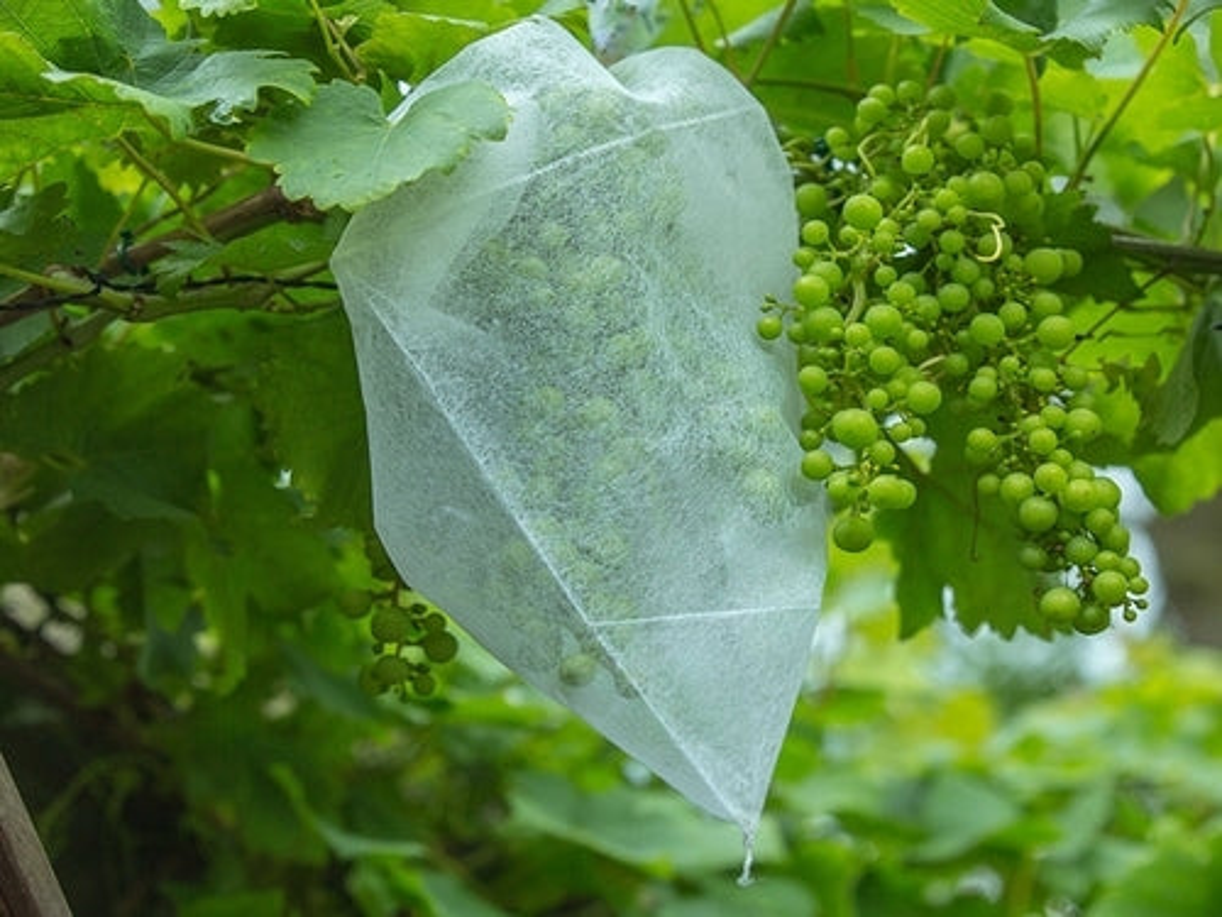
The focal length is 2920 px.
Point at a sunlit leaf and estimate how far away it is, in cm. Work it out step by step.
Position in the image: (375, 143)
Edges: (252, 155), (507, 116)
Size in the image = sqrt((507 - 252)^2 + (155 - 116)^2) = 258 px
True size: about 9.0 cm
Depth = focal length * true size / size in the image = 2920 * 9.0 / 258 = 101.9 cm
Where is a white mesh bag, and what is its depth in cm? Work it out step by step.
Position in the image: (597, 402)
Edges: (531, 20), (692, 798)
Size in the image = sqrt((692 - 531)^2 + (798 - 20)^2) = 794 px
True size: about 28.5 cm
Depth = focal length * true size / size in the image = 2920 * 28.5 / 794 = 104.8 cm
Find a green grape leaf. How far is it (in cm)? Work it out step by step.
Position in the image: (199, 84)
Edges: (52, 81), (311, 79)
Size in the image = sqrt((311 - 52)^2 + (81 - 79)^2) = 259 px
True size: about 9.3 cm
Depth = focal length * true size / size in the image = 2920 * 9.3 / 259 = 104.8 cm
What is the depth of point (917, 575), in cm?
134.8
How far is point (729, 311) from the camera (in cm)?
109.7
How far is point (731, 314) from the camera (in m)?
1.098
